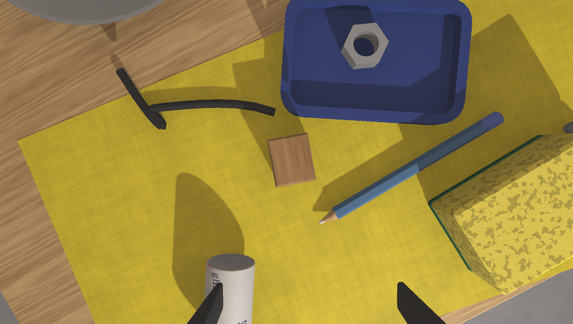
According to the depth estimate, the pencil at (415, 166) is 22.0cm from the camera.
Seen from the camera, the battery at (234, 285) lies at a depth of 20.5cm.
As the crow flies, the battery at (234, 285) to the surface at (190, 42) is 17.1cm.
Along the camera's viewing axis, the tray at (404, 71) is 22.3cm out.
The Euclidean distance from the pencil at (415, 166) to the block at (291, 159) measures 8.7cm.
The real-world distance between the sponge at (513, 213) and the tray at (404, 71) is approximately 11.2cm.
